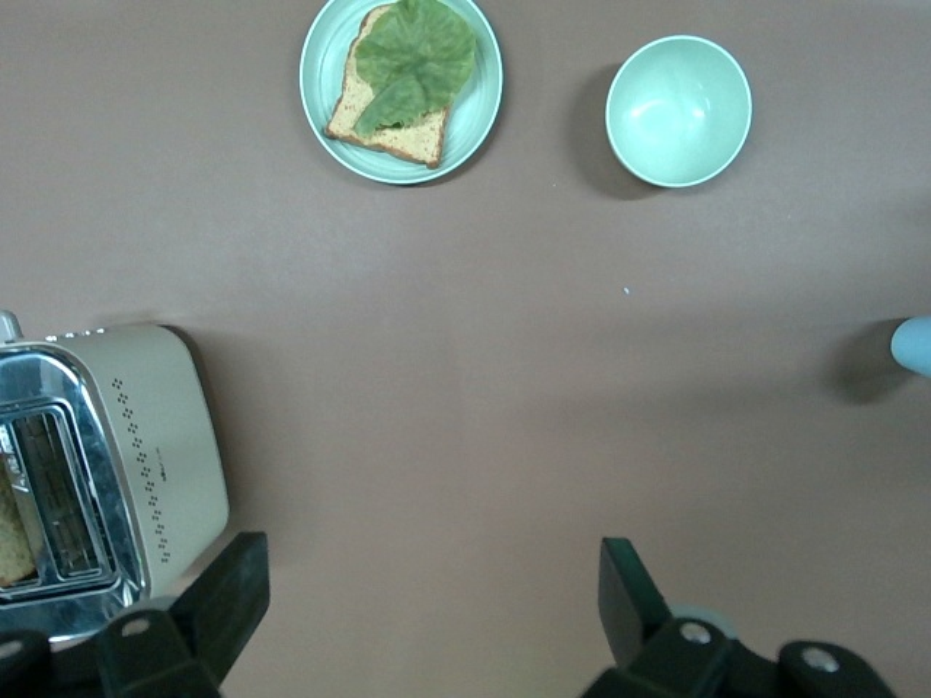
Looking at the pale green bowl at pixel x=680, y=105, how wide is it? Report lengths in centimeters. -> 13.3
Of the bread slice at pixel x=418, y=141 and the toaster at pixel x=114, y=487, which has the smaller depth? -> toaster
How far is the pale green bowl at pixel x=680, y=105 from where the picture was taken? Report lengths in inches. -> 21.9
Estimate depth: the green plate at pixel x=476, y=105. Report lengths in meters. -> 0.563
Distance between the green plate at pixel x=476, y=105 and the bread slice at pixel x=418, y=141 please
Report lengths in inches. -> 2.8
